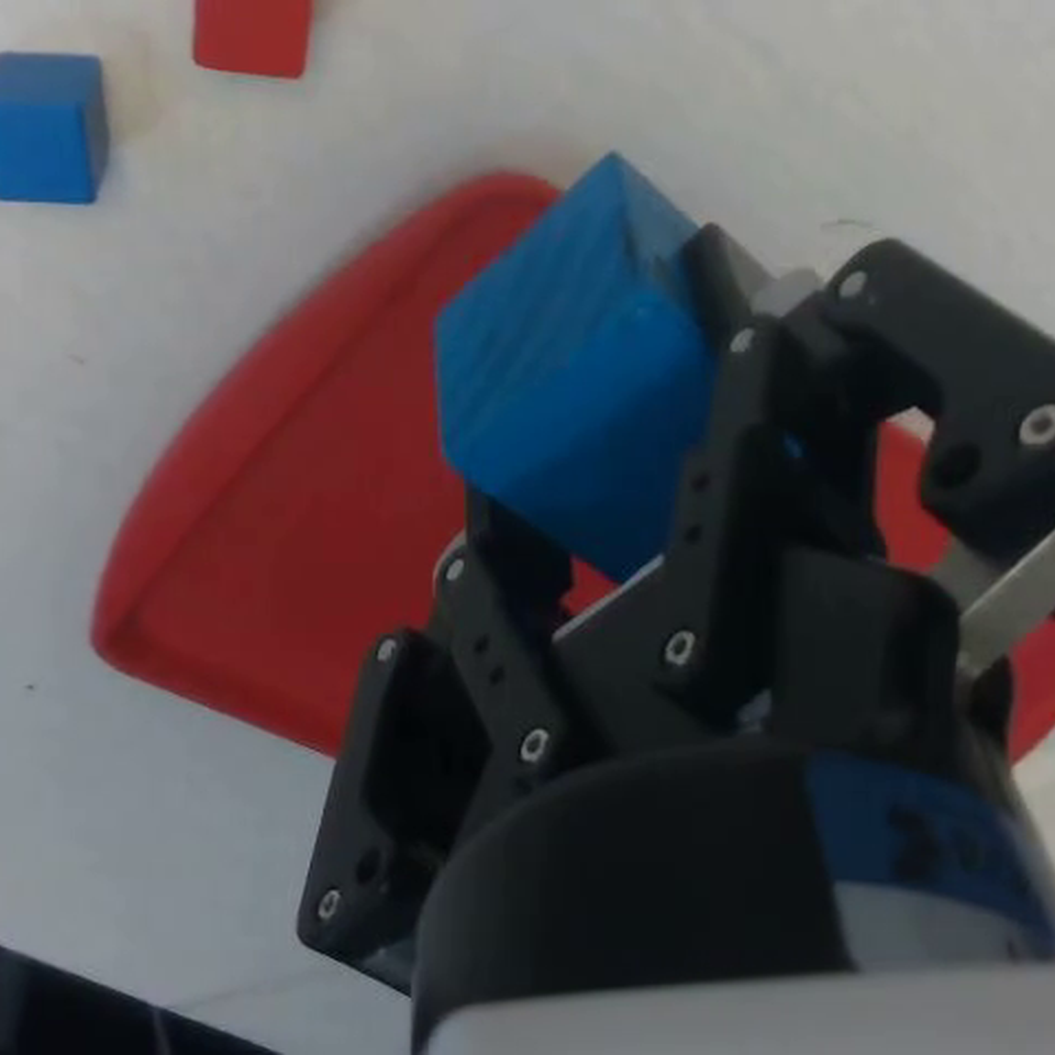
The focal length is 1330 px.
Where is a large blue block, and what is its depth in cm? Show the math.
Pixel: (40, 104)
Edge pixels: (42, 56), (42, 201)
Size in pixels = 201 − 56 = 145 px
Real size ≈ 3.9 cm
Distance = focal length × real size ÷ size in pixels = 1330 × 3.9 ÷ 145 = 35.8 cm
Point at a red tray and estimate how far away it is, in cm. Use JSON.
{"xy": [284, 537], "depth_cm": 49.7}
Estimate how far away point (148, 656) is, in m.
0.528
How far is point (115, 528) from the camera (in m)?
0.493
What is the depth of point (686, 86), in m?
0.390
